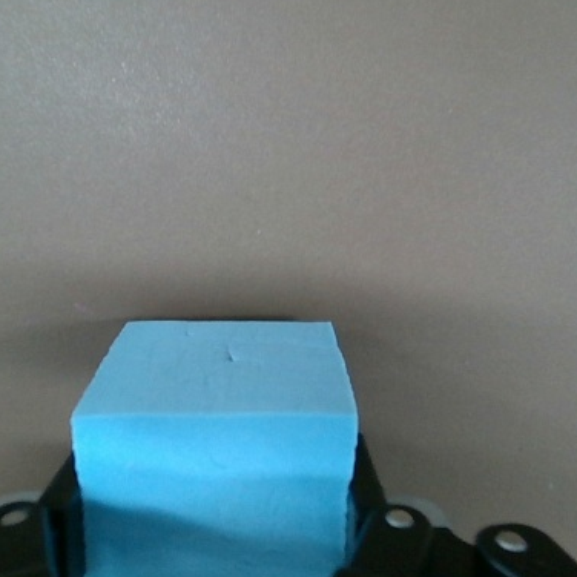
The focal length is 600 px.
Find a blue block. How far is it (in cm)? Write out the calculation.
Pixel: (217, 427)
Edge pixels: (75, 458), (353, 458)
Size in the image = 353 - 75 = 278 px
True size ≈ 5.8 cm
Depth = focal length × true size / size in the image = 600 × 5.8 / 278 = 12.5 cm
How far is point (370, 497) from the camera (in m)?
0.124
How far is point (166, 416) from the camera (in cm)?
12.2
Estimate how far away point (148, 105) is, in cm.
17.3
